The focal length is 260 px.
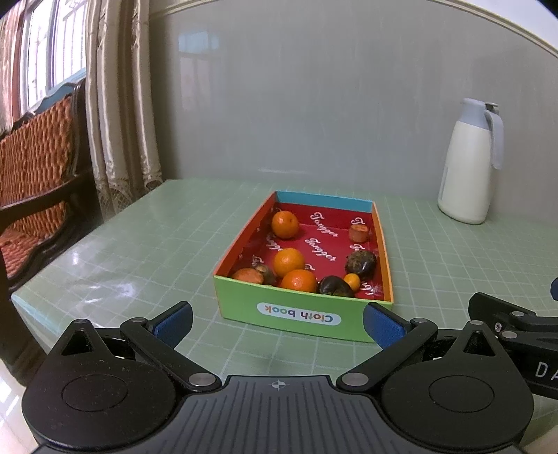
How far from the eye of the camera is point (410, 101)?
461mm

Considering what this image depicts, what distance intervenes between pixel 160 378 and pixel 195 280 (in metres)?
0.259

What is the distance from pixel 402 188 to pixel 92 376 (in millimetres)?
640

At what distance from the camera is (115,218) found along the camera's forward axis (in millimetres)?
454

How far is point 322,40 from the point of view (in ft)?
1.460

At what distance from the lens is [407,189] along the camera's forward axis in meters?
0.561

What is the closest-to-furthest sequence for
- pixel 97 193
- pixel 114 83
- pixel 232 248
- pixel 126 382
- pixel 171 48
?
1. pixel 126 382
2. pixel 232 248
3. pixel 114 83
4. pixel 171 48
5. pixel 97 193

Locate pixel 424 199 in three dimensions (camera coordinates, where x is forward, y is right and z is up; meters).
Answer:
(0.552, 0.351, 0.102)

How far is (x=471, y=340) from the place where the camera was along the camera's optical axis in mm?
72

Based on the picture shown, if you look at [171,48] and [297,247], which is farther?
[171,48]

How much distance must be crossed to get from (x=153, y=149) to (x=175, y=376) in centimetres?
71.4

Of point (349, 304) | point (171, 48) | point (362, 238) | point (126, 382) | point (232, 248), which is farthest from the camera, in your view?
point (171, 48)

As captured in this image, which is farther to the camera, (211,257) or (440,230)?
(440,230)

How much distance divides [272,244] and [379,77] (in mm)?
436

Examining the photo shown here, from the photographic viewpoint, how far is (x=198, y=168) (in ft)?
2.247

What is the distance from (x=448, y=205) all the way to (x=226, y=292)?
18.96 inches

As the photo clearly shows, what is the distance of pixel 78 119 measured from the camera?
54.9 centimetres

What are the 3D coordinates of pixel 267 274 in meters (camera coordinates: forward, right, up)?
(0.281, -0.013, -0.035)

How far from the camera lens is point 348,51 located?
0.444 metres

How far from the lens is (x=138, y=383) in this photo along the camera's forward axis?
0.052m

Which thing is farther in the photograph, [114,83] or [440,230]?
[114,83]

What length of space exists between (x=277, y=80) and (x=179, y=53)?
29.8cm

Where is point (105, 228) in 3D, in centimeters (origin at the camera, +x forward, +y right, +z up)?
(41.5, -33.1, 2.4)
